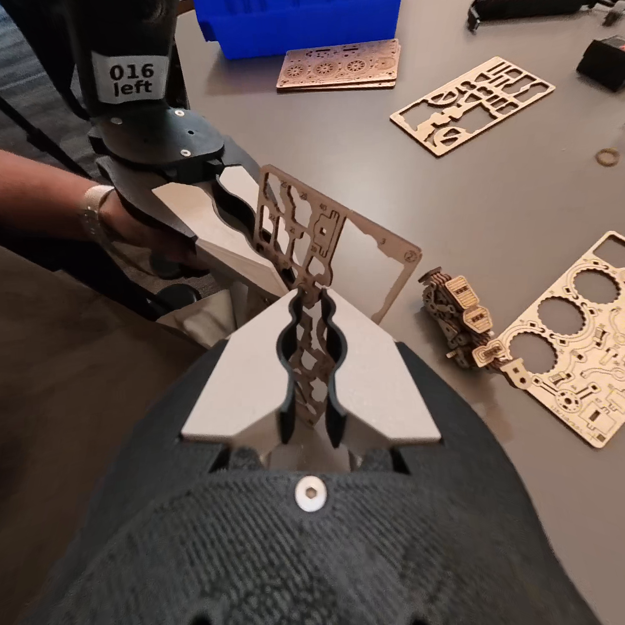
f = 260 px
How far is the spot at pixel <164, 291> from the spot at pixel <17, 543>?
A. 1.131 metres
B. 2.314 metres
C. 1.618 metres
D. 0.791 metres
A

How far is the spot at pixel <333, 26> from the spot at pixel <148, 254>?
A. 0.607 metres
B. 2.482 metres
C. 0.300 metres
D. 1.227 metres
D

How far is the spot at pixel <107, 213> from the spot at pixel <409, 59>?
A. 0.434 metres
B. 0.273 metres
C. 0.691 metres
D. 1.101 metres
A

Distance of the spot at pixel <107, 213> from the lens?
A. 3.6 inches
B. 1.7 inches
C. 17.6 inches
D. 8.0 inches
D

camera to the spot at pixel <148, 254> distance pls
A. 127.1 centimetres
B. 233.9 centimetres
A

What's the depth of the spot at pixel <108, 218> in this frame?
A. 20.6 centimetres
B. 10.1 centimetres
A

